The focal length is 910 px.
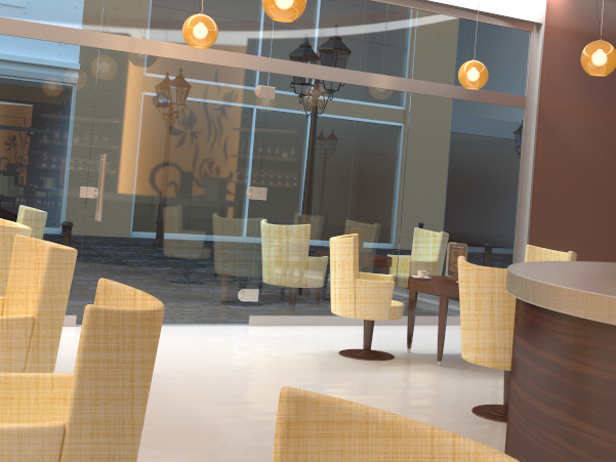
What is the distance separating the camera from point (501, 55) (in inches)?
397

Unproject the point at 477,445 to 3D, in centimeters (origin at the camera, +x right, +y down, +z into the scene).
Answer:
(29, 37, 156)

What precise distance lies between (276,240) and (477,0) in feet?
11.4

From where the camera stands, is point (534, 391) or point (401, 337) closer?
point (534, 391)

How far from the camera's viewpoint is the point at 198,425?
5326mm

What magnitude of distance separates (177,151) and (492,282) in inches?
155

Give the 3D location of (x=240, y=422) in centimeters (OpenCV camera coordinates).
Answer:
(-39, 111, 544)

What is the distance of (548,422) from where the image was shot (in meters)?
3.54

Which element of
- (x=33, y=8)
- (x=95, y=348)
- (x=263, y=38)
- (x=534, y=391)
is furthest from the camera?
(x=263, y=38)

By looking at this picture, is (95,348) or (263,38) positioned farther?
(263,38)

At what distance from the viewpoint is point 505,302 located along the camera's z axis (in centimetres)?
566

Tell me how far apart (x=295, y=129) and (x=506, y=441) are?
5.46 meters

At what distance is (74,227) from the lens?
830 centimetres

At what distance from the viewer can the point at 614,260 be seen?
356 inches

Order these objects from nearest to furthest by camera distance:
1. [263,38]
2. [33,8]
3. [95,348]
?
[95,348] < [33,8] < [263,38]

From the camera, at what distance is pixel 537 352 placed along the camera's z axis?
12.0 feet

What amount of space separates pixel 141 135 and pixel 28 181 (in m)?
1.07

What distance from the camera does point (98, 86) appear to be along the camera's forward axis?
27.2 ft

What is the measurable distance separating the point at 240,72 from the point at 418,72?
2.03 m

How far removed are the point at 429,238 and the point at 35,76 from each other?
4355 mm

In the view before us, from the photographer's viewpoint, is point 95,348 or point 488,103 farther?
point 488,103

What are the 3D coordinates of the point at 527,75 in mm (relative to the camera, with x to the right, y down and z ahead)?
(2530, -1795, 10252)

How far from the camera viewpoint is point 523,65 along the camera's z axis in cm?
1022
